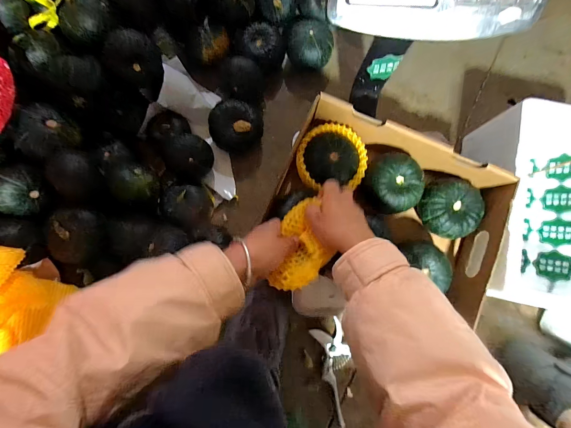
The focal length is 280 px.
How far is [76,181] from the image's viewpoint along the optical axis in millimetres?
460

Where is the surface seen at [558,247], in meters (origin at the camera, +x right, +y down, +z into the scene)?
(0.521, 0.063, 0.529)

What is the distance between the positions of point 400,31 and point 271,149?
1.061 ft

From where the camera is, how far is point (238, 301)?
0.966 feet

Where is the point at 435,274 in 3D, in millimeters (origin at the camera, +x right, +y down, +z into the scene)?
(227, 92, 421)

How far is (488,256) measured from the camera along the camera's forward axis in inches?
16.58

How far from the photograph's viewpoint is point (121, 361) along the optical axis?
21.6 centimetres

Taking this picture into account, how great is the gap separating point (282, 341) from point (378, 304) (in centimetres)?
31.5

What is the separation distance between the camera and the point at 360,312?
0.892ft

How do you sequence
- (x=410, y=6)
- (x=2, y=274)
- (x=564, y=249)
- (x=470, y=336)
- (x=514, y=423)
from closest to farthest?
1. (x=514, y=423)
2. (x=470, y=336)
3. (x=410, y=6)
4. (x=2, y=274)
5. (x=564, y=249)

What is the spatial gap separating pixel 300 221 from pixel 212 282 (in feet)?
0.538

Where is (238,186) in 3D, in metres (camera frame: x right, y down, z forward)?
(-0.099, -0.059, 0.586)

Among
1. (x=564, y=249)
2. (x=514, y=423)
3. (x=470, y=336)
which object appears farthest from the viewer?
(x=564, y=249)

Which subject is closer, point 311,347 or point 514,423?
point 514,423

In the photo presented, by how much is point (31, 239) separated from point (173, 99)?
0.334 m

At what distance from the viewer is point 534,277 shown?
550mm

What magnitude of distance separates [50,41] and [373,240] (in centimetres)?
58.9

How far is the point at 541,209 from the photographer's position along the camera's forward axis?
556 millimetres

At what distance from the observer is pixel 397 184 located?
43.6 cm

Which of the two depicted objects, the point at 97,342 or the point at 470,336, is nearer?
the point at 97,342

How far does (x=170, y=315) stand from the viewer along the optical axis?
24.5 centimetres

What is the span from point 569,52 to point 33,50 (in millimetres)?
1112

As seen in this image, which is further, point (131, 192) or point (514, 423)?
point (131, 192)
